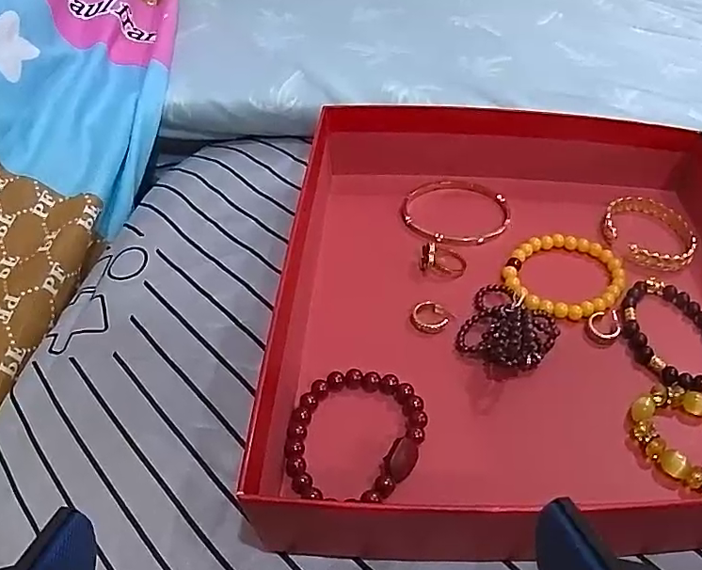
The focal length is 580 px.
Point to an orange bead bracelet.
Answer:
(562, 277)

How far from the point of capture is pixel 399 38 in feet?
1.410

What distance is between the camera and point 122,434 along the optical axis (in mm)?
231

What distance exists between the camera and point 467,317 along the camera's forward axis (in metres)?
0.272

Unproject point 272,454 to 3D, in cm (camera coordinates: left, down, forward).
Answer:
(2.8, 6.0, 19.9)

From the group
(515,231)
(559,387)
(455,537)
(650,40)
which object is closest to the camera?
(455,537)

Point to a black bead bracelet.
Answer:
(676, 333)

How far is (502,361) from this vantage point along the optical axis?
0.807 feet

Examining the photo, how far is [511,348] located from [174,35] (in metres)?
0.372

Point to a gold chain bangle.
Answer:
(648, 231)

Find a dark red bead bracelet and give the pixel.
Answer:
(358, 433)

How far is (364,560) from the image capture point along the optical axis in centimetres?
19.2

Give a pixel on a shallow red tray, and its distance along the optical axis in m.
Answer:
[530, 436], 0.224 m

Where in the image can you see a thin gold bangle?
[454,211]

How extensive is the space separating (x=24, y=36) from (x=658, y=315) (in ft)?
1.460

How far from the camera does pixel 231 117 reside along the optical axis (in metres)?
0.378

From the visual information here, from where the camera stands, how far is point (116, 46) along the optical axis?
421 millimetres

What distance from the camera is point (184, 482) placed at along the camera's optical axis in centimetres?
21.5

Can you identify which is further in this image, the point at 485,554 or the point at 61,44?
the point at 61,44

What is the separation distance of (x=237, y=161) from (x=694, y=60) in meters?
0.407

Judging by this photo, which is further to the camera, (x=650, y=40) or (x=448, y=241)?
(x=650, y=40)

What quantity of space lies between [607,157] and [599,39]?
18.7 centimetres

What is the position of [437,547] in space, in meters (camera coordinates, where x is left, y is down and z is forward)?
(-0.030, 0.087, 0.178)
